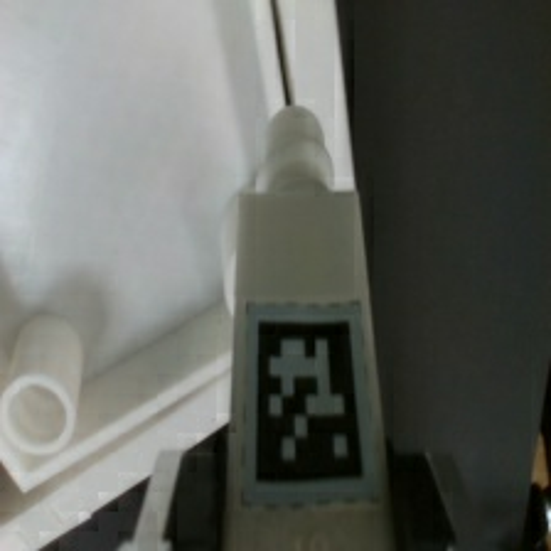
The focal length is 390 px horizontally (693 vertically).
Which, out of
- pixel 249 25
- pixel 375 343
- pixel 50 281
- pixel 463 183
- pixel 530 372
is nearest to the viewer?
pixel 249 25

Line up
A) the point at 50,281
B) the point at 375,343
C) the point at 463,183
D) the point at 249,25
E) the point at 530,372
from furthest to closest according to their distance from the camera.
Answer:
the point at 530,372
the point at 375,343
the point at 463,183
the point at 50,281
the point at 249,25

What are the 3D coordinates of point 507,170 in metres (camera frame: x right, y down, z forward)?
(0.137, -0.034, 0.234)

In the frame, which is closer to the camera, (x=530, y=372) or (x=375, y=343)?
(x=375, y=343)

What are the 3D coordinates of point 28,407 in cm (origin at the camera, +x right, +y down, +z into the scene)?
(-13.1, 4.0, 20.3)

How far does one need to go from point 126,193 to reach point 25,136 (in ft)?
0.140

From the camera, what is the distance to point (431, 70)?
0.654 ft

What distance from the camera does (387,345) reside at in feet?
0.878

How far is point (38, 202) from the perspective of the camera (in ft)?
0.591

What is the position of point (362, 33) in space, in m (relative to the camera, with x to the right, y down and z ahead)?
(0.040, -0.064, 0.185)

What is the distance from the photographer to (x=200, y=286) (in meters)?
0.214

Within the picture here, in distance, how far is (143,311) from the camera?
0.698 feet

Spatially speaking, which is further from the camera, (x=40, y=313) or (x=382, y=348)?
(x=382, y=348)

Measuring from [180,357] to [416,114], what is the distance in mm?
146

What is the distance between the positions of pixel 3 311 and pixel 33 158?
0.179 ft

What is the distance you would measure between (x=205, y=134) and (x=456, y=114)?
13.5cm

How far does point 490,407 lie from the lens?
12.65 inches

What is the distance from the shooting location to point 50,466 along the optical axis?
20.9cm

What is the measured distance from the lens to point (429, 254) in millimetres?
245

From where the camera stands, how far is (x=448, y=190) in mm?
230

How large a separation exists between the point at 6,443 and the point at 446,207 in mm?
251

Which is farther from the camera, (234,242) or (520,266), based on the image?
(520,266)

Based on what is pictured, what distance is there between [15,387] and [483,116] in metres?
0.254
